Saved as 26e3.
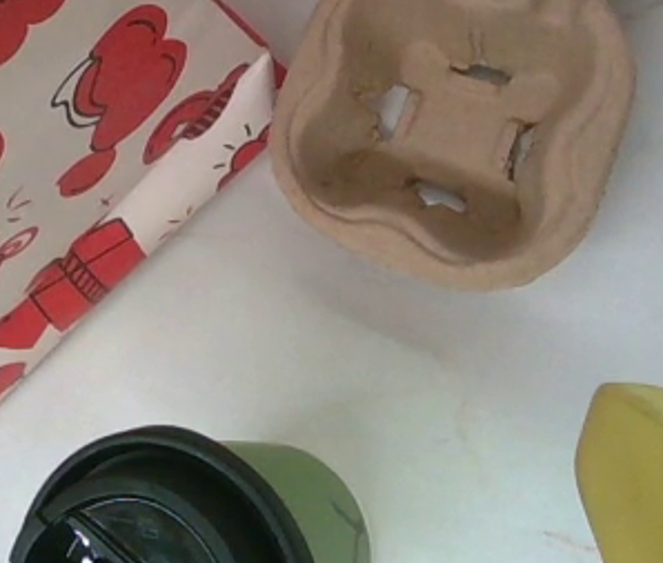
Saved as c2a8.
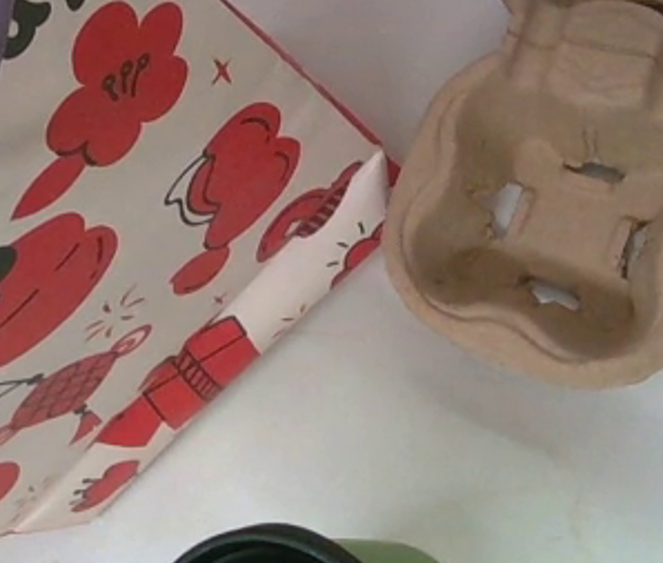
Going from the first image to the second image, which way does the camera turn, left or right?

left

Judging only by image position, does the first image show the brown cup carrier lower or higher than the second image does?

higher

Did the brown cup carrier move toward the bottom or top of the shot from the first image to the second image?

bottom

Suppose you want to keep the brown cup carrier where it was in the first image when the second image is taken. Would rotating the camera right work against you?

no

